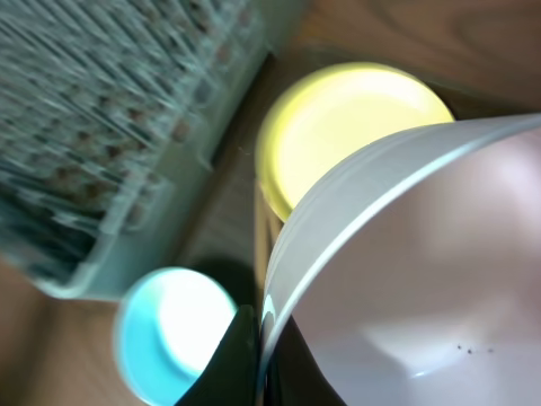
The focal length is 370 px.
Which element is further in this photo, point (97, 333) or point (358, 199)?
point (97, 333)

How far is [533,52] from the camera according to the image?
1.158 feet

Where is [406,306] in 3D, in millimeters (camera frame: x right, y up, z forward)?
(52, -40, 142)

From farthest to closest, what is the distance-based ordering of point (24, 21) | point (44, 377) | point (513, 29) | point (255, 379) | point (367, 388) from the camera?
1. point (24, 21)
2. point (44, 377)
3. point (513, 29)
4. point (367, 388)
5. point (255, 379)

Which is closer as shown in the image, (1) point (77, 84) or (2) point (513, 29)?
(2) point (513, 29)

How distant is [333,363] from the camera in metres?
0.13

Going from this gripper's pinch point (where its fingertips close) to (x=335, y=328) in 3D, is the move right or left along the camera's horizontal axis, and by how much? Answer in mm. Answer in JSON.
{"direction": "right", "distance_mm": 27}

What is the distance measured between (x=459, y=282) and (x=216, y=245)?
0.896ft

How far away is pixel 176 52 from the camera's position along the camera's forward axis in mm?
440

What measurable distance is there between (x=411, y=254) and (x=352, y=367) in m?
0.05

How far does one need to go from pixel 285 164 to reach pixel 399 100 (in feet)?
0.42

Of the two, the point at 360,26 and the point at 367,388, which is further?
the point at 360,26

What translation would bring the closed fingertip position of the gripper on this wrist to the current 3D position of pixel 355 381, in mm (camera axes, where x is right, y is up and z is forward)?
(34, -30, 38)

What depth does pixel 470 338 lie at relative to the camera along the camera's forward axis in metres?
0.14

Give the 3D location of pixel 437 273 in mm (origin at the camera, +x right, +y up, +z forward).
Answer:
(63, -27, 140)

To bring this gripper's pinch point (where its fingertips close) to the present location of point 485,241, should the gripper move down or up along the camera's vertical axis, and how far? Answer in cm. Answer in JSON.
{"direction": "up", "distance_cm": 2.0}

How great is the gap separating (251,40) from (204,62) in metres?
0.07

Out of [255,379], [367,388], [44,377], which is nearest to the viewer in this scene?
[255,379]

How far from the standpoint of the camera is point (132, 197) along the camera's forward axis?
1.024 feet

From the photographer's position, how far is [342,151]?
0.37 meters

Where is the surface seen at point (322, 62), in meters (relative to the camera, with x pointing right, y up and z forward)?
(0.057, 0.153, 0.401)

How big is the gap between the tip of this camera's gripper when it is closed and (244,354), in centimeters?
2.6

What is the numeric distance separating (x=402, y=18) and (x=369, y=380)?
0.39m

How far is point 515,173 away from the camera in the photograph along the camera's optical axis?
123mm

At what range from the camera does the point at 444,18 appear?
384mm

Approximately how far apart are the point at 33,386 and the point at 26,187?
9.23 inches

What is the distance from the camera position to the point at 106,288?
1.068 ft
